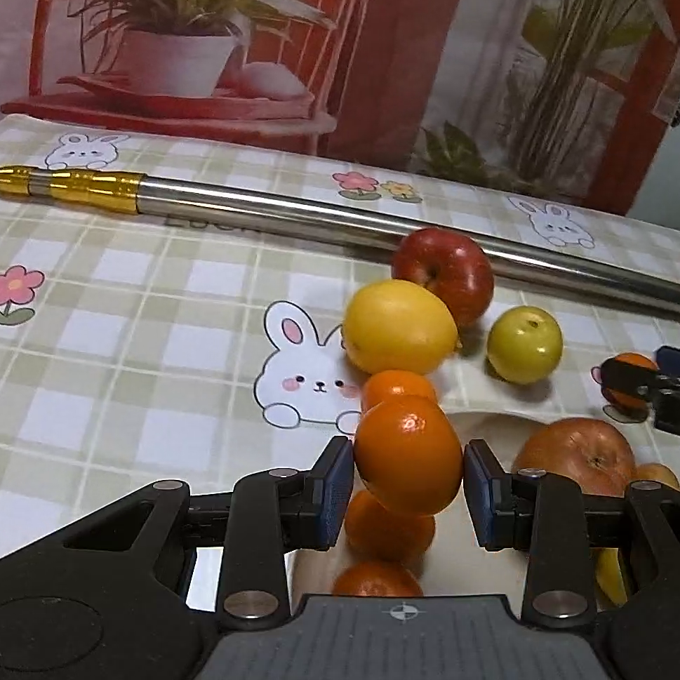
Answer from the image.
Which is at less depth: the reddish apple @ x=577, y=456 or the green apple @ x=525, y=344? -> the reddish apple
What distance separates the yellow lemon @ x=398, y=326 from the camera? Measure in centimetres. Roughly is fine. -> 27 cm
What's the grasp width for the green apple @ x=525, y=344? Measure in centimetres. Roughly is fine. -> 5 cm
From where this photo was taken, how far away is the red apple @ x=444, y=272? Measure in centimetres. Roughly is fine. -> 31 cm
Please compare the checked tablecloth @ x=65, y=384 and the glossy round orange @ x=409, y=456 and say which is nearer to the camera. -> the glossy round orange
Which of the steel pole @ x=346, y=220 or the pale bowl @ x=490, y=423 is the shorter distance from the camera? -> the pale bowl
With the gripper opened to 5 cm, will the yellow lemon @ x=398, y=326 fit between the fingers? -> no
